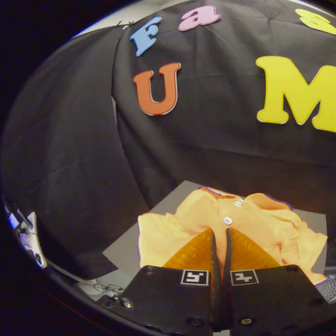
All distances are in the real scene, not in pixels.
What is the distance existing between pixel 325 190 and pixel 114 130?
1.242m

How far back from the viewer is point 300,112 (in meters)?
0.327

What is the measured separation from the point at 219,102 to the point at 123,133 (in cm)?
64.7

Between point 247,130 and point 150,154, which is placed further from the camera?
point 150,154

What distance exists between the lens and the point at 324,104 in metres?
0.243

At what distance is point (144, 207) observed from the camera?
1148mm

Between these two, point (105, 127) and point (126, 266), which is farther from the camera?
point (105, 127)

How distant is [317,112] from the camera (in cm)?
27.9

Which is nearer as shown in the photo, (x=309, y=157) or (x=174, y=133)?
(x=309, y=157)

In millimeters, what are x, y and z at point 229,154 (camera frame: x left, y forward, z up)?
(-268, 618, 71)

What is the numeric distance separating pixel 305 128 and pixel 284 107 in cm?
11.8

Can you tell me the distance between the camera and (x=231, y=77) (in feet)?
1.384

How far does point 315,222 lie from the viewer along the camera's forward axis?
17.1 centimetres

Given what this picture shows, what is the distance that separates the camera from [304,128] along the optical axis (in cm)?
34.9

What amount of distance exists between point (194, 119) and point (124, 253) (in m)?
0.615

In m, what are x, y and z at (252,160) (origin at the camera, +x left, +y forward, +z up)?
(-0.352, 0.564, 0.040)

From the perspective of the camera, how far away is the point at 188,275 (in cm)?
6.2

